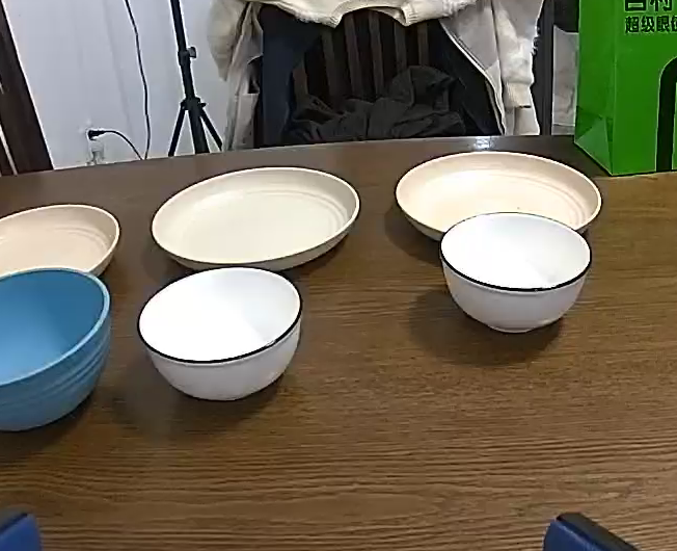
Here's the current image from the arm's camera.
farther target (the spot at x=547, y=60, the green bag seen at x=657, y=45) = spot at x=547, y=60
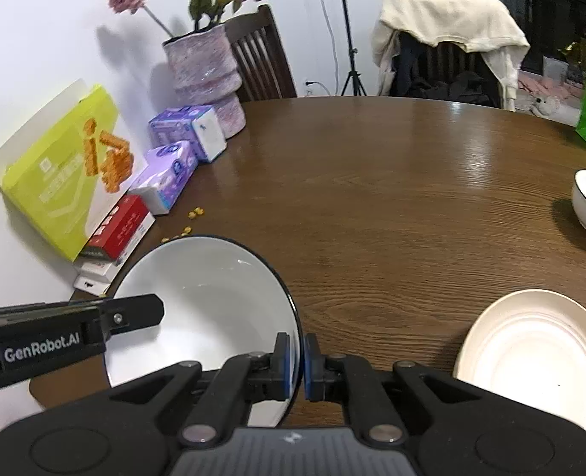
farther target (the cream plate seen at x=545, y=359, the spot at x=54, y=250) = spot at x=54, y=250
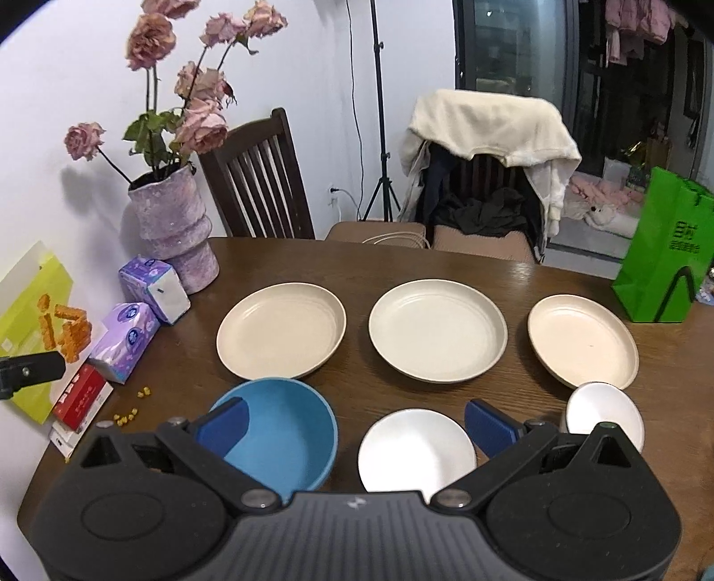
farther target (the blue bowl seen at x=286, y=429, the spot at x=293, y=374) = spot at x=293, y=374
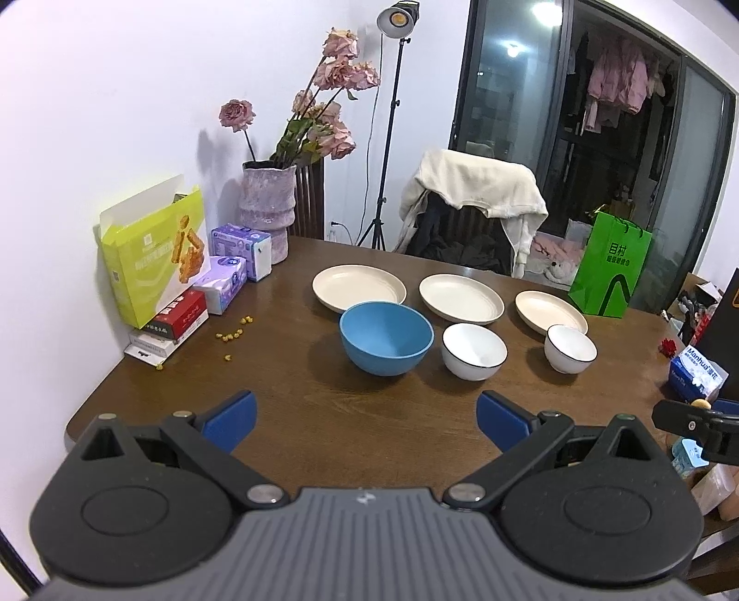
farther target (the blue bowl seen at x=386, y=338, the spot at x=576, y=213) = spot at x=576, y=213
